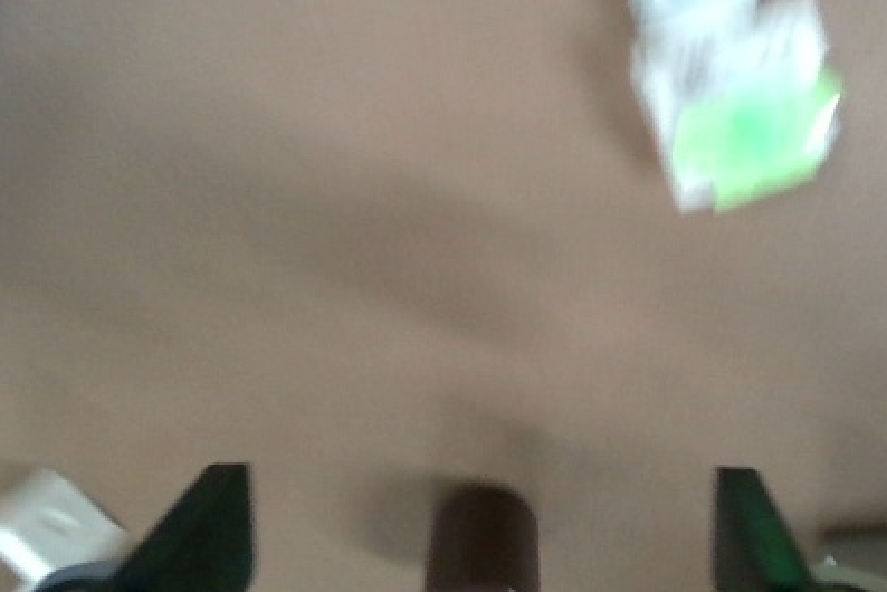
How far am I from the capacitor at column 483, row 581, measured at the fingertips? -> ~47 mm
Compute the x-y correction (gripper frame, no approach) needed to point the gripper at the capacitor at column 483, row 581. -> 2 mm to the left, 31 mm down
